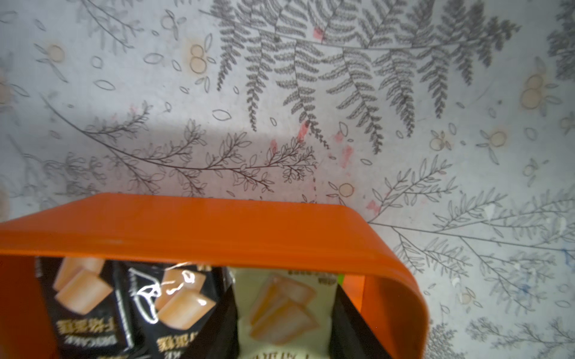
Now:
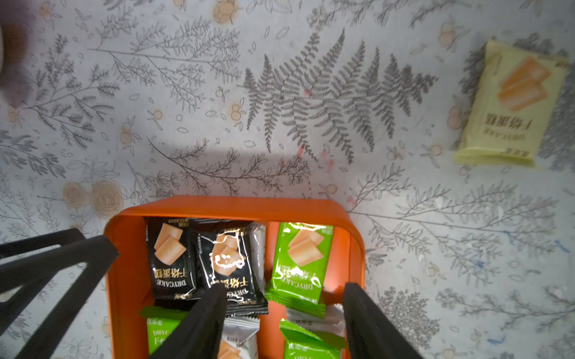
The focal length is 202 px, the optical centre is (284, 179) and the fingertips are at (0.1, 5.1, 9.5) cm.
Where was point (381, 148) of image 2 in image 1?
[423, 132]
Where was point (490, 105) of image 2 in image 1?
out of view
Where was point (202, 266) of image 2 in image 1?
[142, 314]
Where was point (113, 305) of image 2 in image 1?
out of view
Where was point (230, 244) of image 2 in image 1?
[188, 284]
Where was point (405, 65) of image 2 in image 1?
[475, 1]
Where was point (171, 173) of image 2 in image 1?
[90, 158]
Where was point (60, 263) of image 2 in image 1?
out of view
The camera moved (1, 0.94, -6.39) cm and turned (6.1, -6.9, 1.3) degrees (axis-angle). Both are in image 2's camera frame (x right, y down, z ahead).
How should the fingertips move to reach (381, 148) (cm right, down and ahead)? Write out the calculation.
In image 1: (423, 132)
Lens distortion: small
With the camera's turn undone = (423, 132) rotated by (-6.1, 6.9, -1.3) degrees = (458, 147)
Parallax in x = 458 - 381 = 77 px
Pixels from centre = 458 - 284 = 174 px
Depth = (focal length * move right - pixels from centre * move ahead) / parallax = (202 * 1 - 174 * (-6.39)) / 77 = (202 - (-1111.86)) / 77 = 1313.86 / 77 = 17.1 cm
Right of the camera = (x - centre x) * depth / focal length = (381 - 284) * 17.1 / 202 = 8.2 cm
Down from the camera = (y - centre y) * depth / focal length = (148 - 179) * 17.1 / 202 = -2.6 cm
From the fingertips = (right, down, depth) - fingertips = (8.2, -2.6, 17.1) - (0.1, 5.1, 9.5) = (8.1, -7.7, 7.6) cm
Would the fingertips close on that exact spot? no
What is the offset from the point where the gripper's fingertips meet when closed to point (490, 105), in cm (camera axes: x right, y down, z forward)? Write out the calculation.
In image 1: out of view, so can't triangulate
Depth by eye: about 14.4 cm
Right of the camera: about 14.7 cm
Down from the camera: about -4.9 cm
From the fingertips = (right, down, depth) - fingertips = (14.7, -4.9, 14.4) - (0.1, 5.1, 9.5) = (14.6, -10.0, 4.9) cm
Would the fingertips close on that exact spot? no
